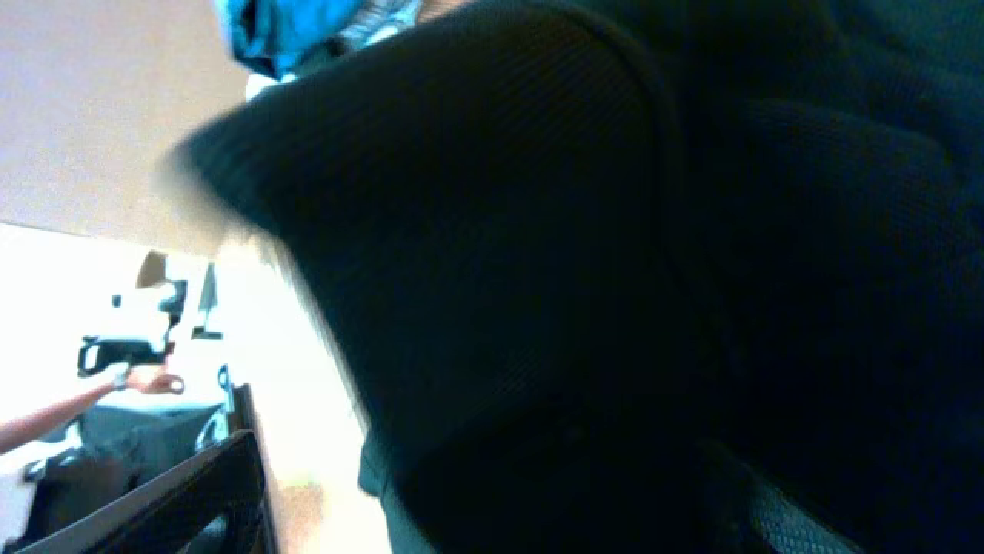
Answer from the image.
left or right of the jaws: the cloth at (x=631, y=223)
I'm going with right.

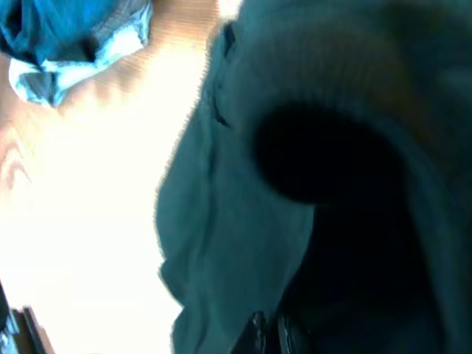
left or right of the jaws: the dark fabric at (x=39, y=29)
I'm going with left.

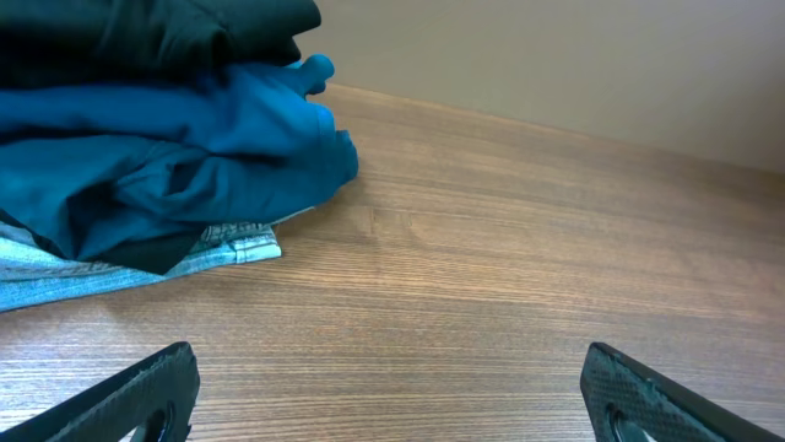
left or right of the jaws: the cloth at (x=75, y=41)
I'm going with left.

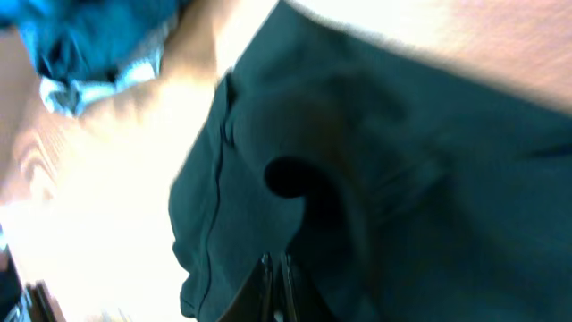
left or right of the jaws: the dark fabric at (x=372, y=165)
I'm going with right.

